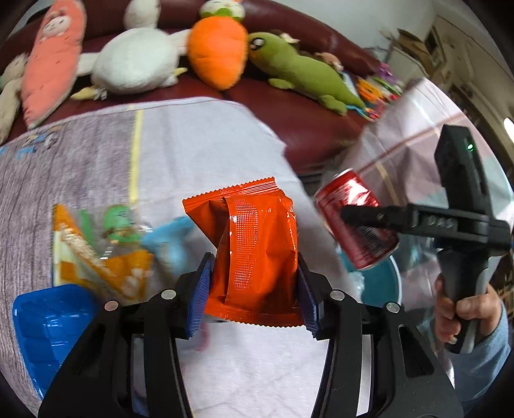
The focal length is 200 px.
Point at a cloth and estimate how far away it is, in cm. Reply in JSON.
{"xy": [206, 138], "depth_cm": 31.9}
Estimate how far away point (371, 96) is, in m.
1.014
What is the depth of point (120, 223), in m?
0.168
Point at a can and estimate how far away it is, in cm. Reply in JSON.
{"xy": [358, 242], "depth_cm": 16.2}
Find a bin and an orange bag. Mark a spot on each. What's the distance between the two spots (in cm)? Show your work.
Bin: pixel (382, 283), depth ≈ 40.8 cm
Orange bag: pixel (254, 254), depth ≈ 10.0 cm
Gap in the image plane ≈ 38.4 cm
Depth gap = 40.8 − 10.0 = 30.8 cm
Distance = √(gap in the image plane² + depth gap²) = √(38.4² + 30.8²) = 49.2 cm
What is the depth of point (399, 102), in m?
0.373
